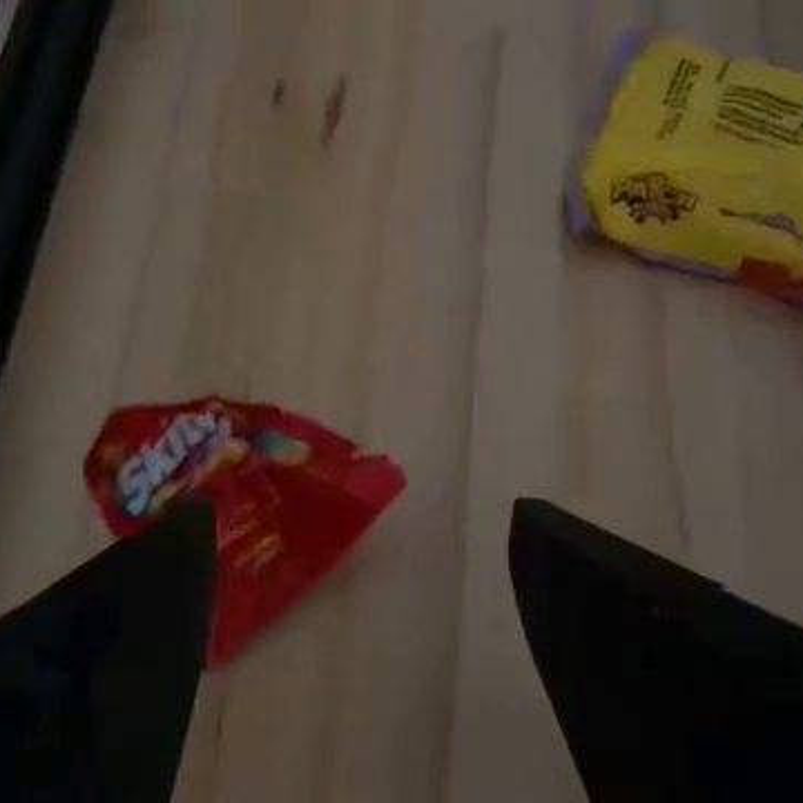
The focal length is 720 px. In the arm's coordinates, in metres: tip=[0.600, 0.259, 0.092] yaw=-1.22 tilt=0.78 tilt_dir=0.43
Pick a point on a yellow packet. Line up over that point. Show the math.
Yellow packet: at (719, 177)
Spot straight below the gripper: (373, 608)
Offset right in the picture ≈ 0.100 m
Offset up in the picture ≈ 0.111 m
Picture right, in the arm's axes = (cos(yaw), sin(yaw)) = (cos(-1.22), sin(-1.22)) = (0.344, -0.939)
Picture up, in the arm's axes = (-sin(yaw), cos(yaw)) = (0.939, 0.344)
Move = offset right * picture right + offset up * picture up = 0.100 * (0.344, -0.939) + 0.111 * (0.939, 0.344) = (0.139, -0.056) m
Target = tip + move = (0.600, 0.259) + (0.139, -0.056) = (0.739, 0.203) m
Distance to move = sqrt(0.139^2 + (-0.056)^2) = 0.150 m
Already lined up (within 0.02 m)? 0.150 >= 0.02, so no
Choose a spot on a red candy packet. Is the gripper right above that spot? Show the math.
Red candy packet: at (297, 491)
Spot straight below the gripper: (373, 608)
Offset right in the picture ≈ -0.016 m
Offset up in the picture ≈ 0.023 m
Picture right, in the arm's axes = (cos(yaw), sin(yaw)) = (cos(-1.22), sin(-1.22)) = (0.344, -0.939)
Picture up, in the arm's axes = (-sin(yaw), cos(yaw)) = (0.939, 0.344)
Move = offset right * picture right + offset up * picture up = -0.016 * (0.344, -0.939) + 0.023 * (0.939, 0.344) = (0.016, 0.023) m
Target = tip + move = (0.600, 0.259) + (0.016, 0.023) = (0.616, 0.282) m
Distance to move = sqrt(0.016^2 + 0.023^2) = 0.028 m
Lined up (within 0.02 m)? 0.028 >= 0.02, so no
